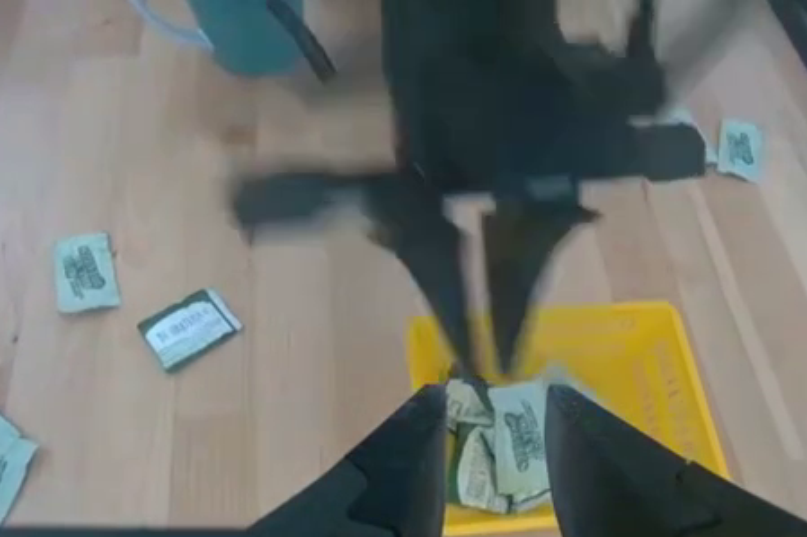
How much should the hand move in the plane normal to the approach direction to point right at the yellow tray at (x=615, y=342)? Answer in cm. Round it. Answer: 10 to the right and 8 down
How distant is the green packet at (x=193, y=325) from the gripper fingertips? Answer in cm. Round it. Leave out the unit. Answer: 30
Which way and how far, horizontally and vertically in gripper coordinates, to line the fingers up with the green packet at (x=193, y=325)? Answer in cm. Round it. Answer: 16 to the left and 7 down
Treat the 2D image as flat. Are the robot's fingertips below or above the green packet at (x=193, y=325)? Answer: below
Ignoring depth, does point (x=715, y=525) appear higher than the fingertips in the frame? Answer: no
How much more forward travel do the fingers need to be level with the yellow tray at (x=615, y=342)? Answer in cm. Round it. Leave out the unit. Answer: 23
